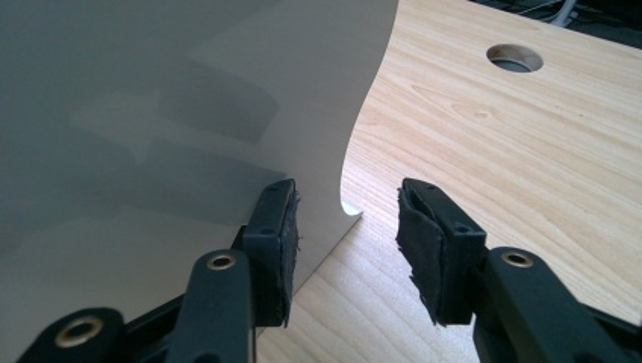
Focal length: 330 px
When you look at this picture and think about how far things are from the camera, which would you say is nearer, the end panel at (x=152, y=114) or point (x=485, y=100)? end panel at (x=152, y=114)
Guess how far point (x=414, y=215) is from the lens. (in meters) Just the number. 0.090
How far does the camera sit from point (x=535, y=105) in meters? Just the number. 0.263
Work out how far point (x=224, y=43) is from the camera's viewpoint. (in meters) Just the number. 0.073
